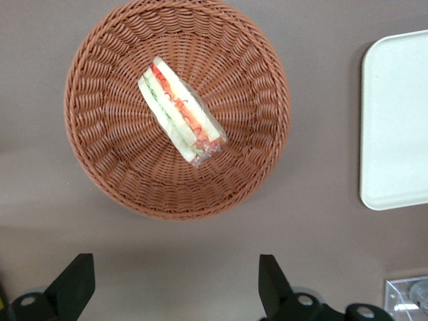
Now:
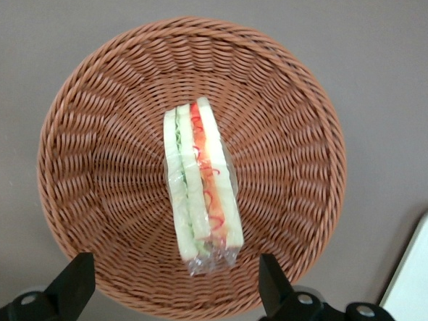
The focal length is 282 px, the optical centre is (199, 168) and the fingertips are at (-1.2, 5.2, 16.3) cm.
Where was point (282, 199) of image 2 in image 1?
[249, 100]
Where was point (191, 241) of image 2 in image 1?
[188, 149]
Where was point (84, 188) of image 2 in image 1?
[114, 161]
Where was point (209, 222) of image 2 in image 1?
[193, 133]
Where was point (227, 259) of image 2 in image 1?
[215, 149]
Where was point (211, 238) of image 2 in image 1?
[199, 141]
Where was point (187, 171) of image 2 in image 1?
[168, 110]
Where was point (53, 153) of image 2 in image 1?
[83, 146]
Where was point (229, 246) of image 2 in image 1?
[212, 141]
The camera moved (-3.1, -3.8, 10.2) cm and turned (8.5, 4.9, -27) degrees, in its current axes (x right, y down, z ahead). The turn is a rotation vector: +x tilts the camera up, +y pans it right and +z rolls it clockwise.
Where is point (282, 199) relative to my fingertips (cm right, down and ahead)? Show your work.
Match in image 1: (249, 100)
Lens distortion: small
Corrected for the turn = (249, 100) rotated by (-8.5, -4.9, 27) degrees = (240, 166)
Parallax in x = 240 - 282 = -42 px
Pixels from centre = 240 - 199 = 41 px
Depth = (focal length * move right - pixels from centre * move ahead) / parallax = (282 * (-3.1) - 41 * 10.2) / (-42) = (-874.2 - 418.2) / (-42) = -1292.4 / (-42) = 30.8 cm
Right of the camera = (x - centre x) * depth / focal length = (282 - 199) * 30.8 / 282 = 9.1 cm
Down from the camera = (y - centre y) * depth / focal length = (199 - 168) * 30.8 / 282 = 3.4 cm
From the fingertips = (right, down, depth) - fingertips = (9.1, 3.4, 30.8) - (-1.2, 5.2, 16.3) = (10.3, -1.8, 14.5) cm
Is that point where the fingertips would close? no
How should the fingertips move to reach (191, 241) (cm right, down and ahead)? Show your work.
Match in image 1: (188, 149)
Lens distortion: small
Corrected for the turn = (188, 149) rotated by (-8.5, -4.9, 27) degrees = (165, 181)
Parallax in y = 181 - 241 = -60 px
Pixels from centre = 181 - 168 = 13 px
Depth = (focal length * move down - pixels from centre * move ahead) / parallax = (282 * (-3.8) - 13 * 10.2) / (-60) = (-1071.6 - 132.6) / (-60) = -1204.2 / (-60) = 20.1 cm
Right of the camera = (x - centre x) * depth / focal length = (191 - 199) * 20.1 / 282 = -0.6 cm
Down from the camera = (y - centre y) * depth / focal length = (241 - 168) * 20.1 / 282 = 5.2 cm
From the fingertips = (right, down, depth) - fingertips = (-0.6, 5.2, 20.1) - (-1.2, 5.2, 16.3) = (0.6, 0.0, 3.8) cm
Is that point where the fingertips would close? no
